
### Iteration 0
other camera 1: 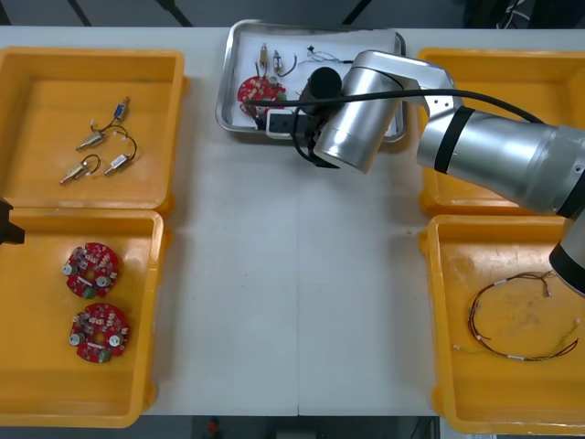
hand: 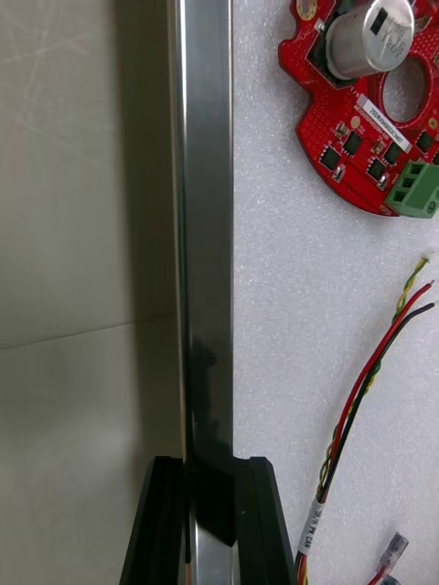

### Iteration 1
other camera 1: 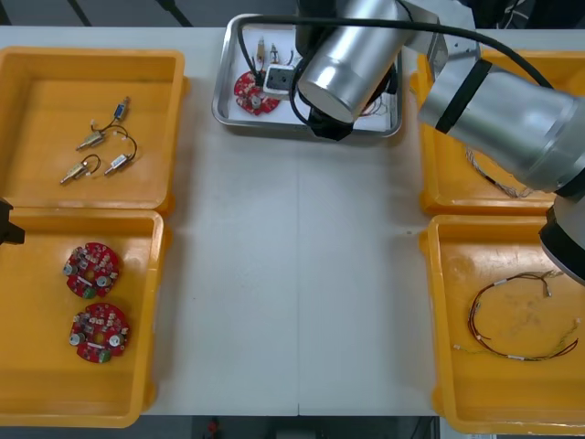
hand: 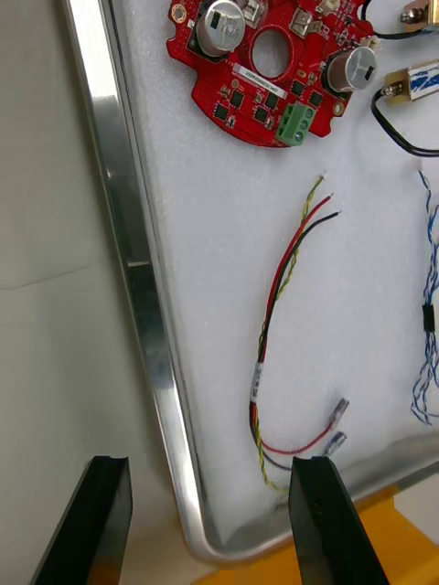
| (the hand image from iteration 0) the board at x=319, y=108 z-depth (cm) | 11 |
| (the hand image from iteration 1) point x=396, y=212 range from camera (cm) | 21 |
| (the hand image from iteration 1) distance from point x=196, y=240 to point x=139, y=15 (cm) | 10 |
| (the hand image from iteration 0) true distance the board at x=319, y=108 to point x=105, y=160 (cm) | 7 |
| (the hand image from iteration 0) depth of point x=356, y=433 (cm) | 16 |
